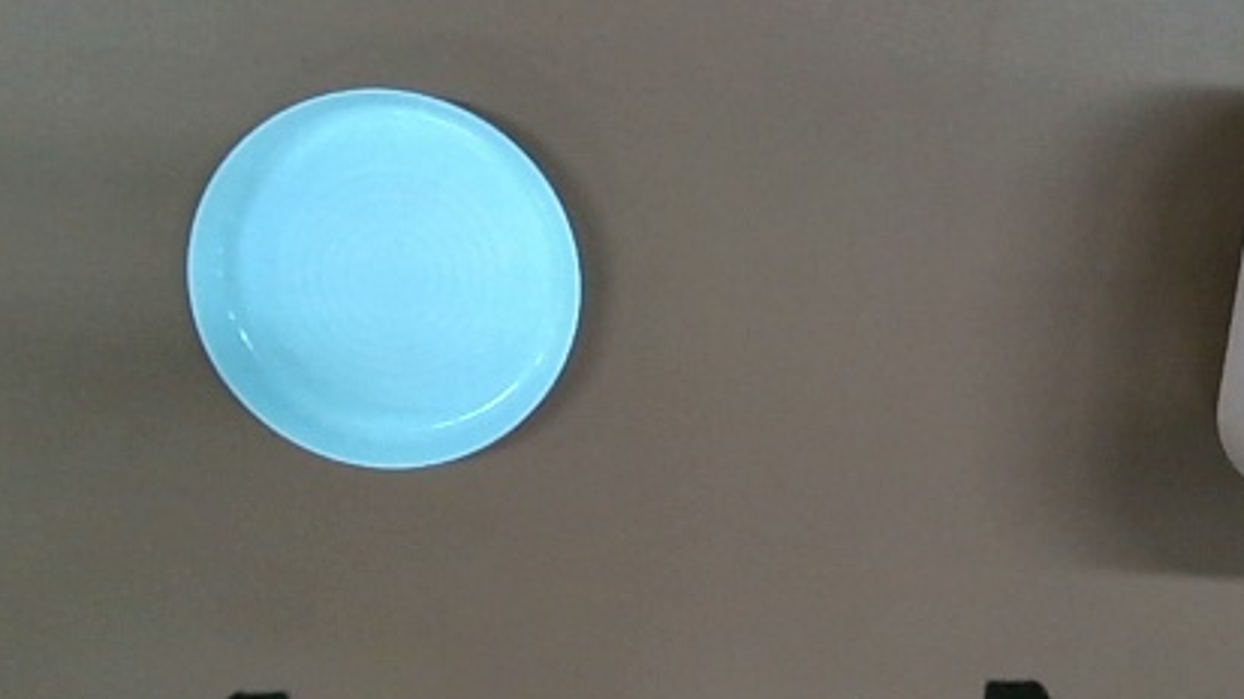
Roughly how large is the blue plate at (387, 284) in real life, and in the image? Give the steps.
Actual span: about 18.7 cm
Edges: (188, 280), (579, 280)
Span in the image = 579 - 188 = 391 px
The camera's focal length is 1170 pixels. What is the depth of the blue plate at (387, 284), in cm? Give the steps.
Depth = focal length * actual span / span in the image = 1170 * 18.7 / 391 = 56.0 cm
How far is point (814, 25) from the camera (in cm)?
55.2
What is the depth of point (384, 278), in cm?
56.9
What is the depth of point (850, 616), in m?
0.618
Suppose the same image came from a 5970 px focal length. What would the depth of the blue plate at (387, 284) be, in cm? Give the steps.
Depth = focal length * actual span / span in the image = 5970 * 18.7 / 391 = 285.5 cm
